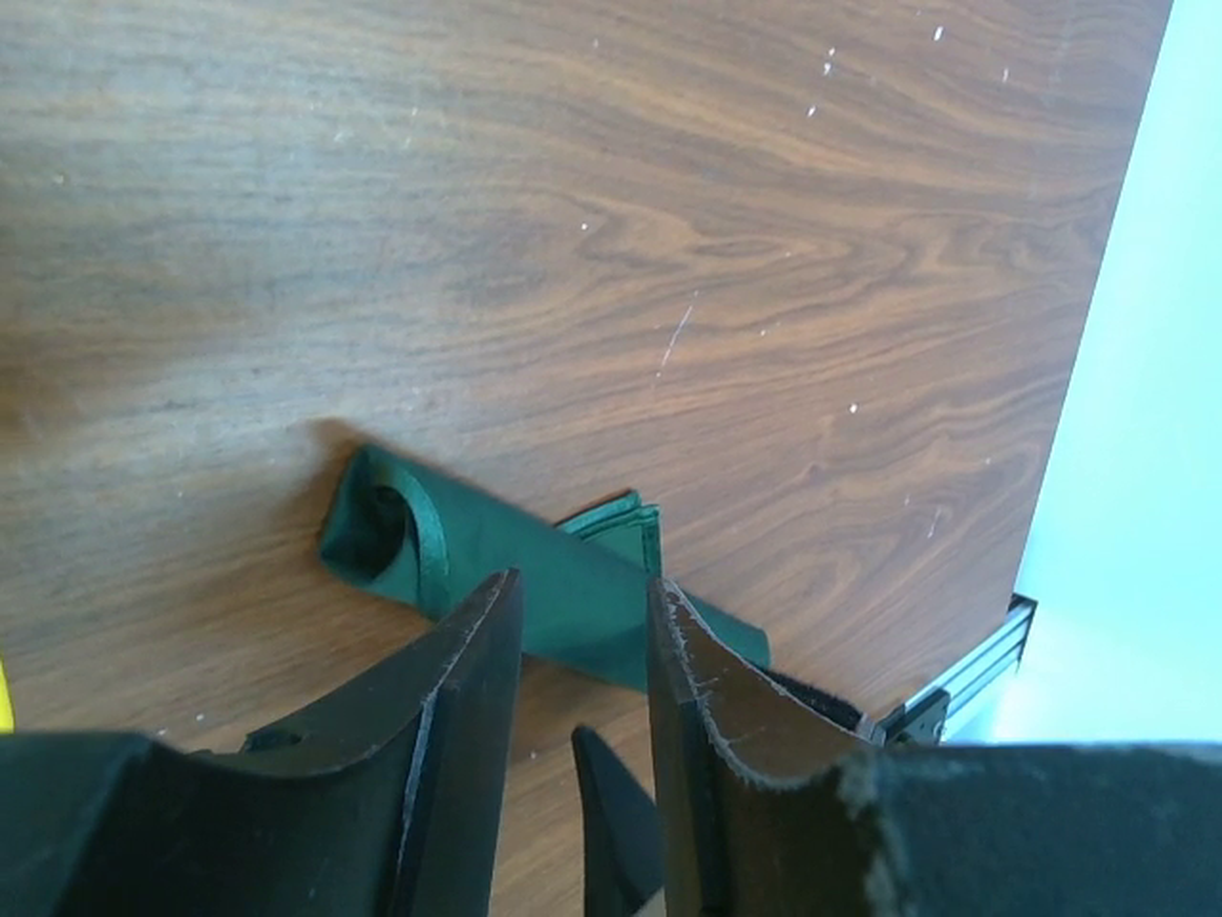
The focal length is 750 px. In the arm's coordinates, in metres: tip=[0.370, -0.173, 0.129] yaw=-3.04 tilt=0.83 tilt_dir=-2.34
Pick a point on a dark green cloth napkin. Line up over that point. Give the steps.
Dark green cloth napkin: pixel (413, 535)
Where the gripper would land: (354, 447)
Gap right in the image ≈ 0.008 m
Gap up in the image ≈ -0.026 m
Image right, in the arm's axes = (cos(yaw), sin(yaw)) = (cos(-3.04), sin(-3.04)) = (-0.995, -0.101)
Image up, in the arm's axes = (-sin(yaw), cos(yaw)) = (0.101, -0.995)
Move = gap right × image right + gap up × image up = 0.008 × (-0.995, -0.101) + (-0.026) × (0.101, -0.995) = (-0.011, 0.025) m
Target = tip + move = (0.370, -0.173) + (-0.011, 0.025) = (0.359, -0.148) m
Distance to move = √((-0.011)² + 0.025²) = 0.027 m
Lined up before moving (within 0.02 m)? 0.027 ≥ 0.02, so no
